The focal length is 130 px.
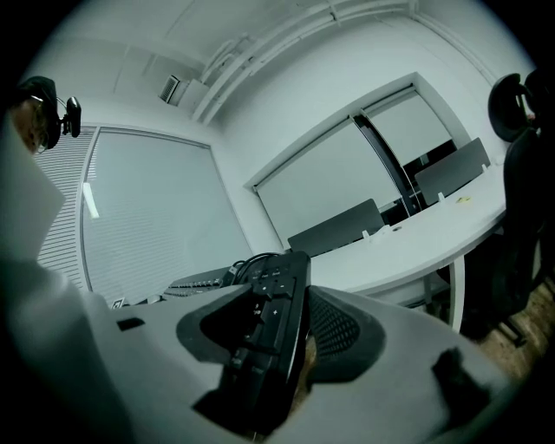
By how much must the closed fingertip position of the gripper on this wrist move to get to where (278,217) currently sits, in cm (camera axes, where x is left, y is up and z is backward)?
(-0.4, 8.0, -60.7)

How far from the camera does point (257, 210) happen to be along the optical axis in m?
0.808

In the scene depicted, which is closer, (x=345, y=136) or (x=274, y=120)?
(x=345, y=136)

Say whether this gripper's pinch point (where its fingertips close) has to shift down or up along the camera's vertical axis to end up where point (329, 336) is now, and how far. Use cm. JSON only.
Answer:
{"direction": "down", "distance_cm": 2.7}

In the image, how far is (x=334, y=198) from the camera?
0.549 meters

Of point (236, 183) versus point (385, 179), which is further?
point (236, 183)

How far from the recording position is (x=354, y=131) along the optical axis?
482mm

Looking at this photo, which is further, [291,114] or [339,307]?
[291,114]

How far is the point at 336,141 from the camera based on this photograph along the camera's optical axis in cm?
52.9

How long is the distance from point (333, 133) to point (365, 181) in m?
0.283

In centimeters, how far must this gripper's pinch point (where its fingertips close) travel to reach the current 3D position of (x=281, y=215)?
60.4

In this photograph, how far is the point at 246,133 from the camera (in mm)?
867

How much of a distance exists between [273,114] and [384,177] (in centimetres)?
77.3

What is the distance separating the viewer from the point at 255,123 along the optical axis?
0.823 m

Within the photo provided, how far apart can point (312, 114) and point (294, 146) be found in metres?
0.218

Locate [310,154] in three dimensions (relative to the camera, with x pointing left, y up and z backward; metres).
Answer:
(-0.153, 0.339, -0.606)

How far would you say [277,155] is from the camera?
2.298ft

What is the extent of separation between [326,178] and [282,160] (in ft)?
0.954

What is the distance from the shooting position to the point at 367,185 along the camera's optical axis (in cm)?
46.8

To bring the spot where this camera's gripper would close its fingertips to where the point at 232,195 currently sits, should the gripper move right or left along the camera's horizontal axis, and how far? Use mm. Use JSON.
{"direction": "left", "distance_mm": 330}

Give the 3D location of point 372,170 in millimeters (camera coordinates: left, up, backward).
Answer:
(-383, 214, -453)

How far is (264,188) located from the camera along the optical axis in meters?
0.763

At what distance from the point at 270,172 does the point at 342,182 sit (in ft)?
1.414

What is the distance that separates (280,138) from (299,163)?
0.230 meters

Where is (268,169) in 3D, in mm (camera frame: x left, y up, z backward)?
(67, 319, -758)

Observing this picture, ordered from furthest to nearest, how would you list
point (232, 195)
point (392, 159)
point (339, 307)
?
point (232, 195) → point (392, 159) → point (339, 307)

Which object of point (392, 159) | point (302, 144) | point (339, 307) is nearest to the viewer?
point (339, 307)
